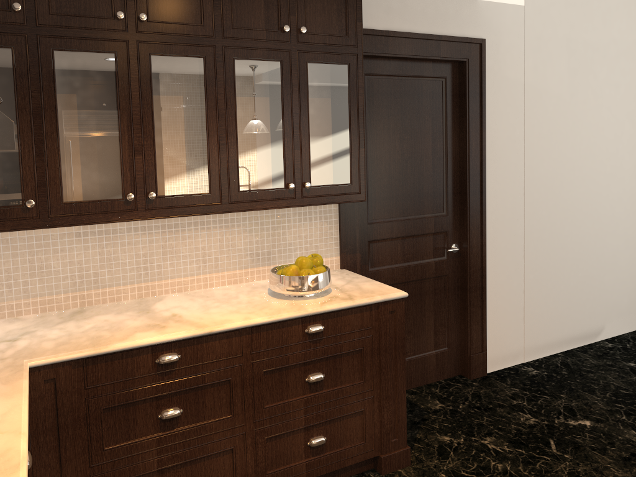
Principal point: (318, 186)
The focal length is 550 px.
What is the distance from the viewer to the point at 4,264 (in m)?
2.47

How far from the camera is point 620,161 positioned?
175 inches

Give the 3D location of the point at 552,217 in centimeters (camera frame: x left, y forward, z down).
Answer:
(-176, 412, 23)

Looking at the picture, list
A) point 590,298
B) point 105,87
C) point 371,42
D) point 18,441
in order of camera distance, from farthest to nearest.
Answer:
point 590,298 → point 371,42 → point 105,87 → point 18,441

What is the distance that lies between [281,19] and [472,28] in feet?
5.12

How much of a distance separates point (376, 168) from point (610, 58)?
2.30m

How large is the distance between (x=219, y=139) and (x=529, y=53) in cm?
249

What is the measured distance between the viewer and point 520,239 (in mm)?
3975

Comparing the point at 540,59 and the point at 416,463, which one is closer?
the point at 416,463

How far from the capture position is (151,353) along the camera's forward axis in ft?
7.19

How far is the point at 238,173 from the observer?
104 inches

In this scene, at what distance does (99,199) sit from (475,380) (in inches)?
110

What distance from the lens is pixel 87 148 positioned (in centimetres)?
233

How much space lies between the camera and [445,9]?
11.6 feet

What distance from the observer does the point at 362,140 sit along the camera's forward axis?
9.69 ft

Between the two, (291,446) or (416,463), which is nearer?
(291,446)

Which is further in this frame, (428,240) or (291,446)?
(428,240)

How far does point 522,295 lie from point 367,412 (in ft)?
6.08

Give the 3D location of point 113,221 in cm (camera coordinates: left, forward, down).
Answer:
(89, 239, 15)

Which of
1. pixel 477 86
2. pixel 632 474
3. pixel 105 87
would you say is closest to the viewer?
pixel 105 87

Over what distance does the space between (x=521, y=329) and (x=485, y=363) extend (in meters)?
0.42

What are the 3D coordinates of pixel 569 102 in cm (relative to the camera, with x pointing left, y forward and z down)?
(-190, 414, -64)

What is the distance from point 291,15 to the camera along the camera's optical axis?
2.72 metres
